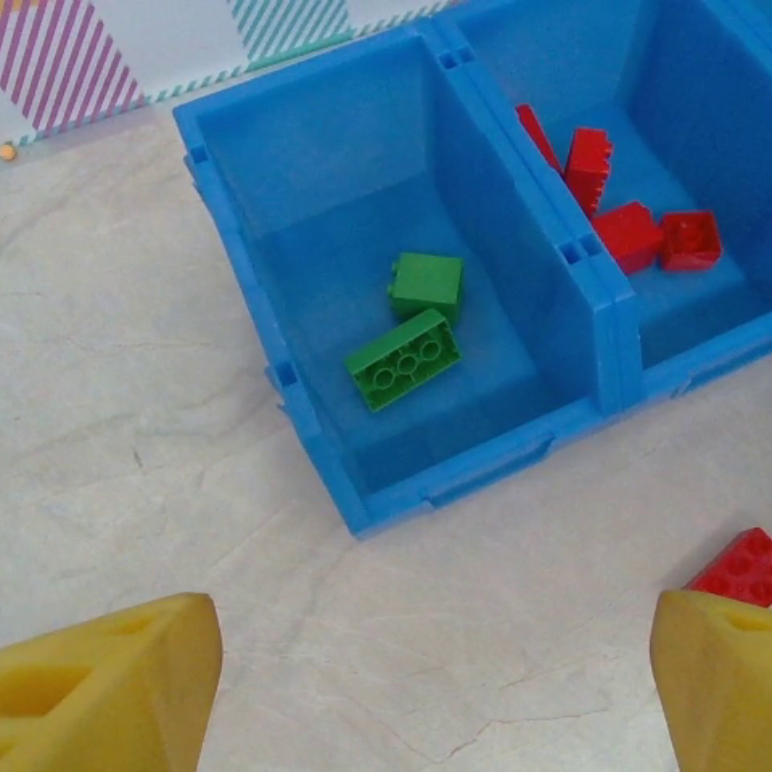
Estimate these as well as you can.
(1) Would pushing the red lego at (753, 571) toward the gripper mean moving it rightward in the camera's view?
Solution: No
(2) Reading the picture downward from its upper edge, which comes last, the green brick at (417, 349) or the red lego at (753, 571)?
Solution: The red lego
(3) If a cloth is pulled across the picture starting from the left edge, which gets covered first: the green lego at (428, 280) or the red lego at (753, 571)?
Solution: The green lego
